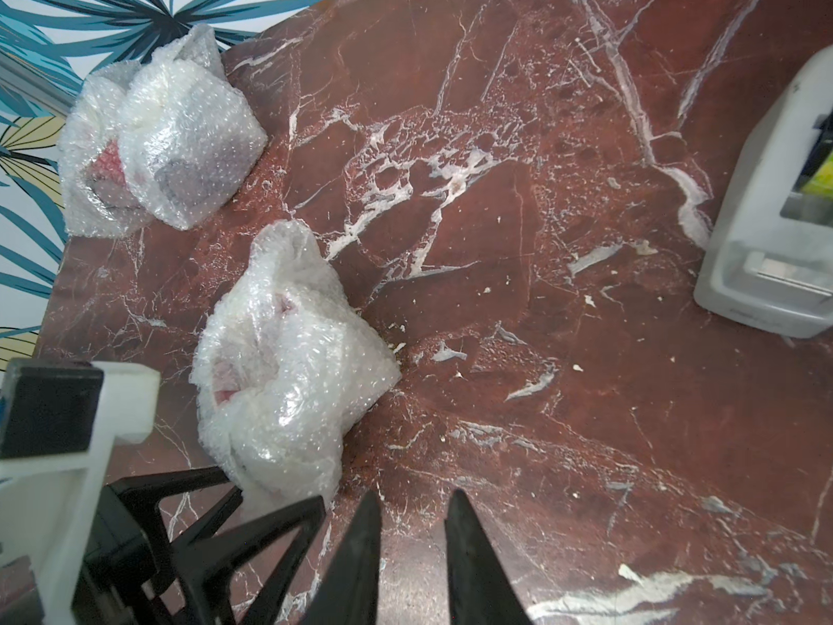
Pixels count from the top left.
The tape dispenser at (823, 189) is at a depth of 15.5 cm.
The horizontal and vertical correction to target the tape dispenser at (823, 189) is 18.1 cm right and 6.2 cm up.
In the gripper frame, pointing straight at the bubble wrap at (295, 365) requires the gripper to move down.
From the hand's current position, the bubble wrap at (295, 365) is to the left.
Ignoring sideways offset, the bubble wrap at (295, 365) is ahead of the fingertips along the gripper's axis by 9.8 cm.
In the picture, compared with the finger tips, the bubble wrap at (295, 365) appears higher.
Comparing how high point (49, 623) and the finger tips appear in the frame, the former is lower.
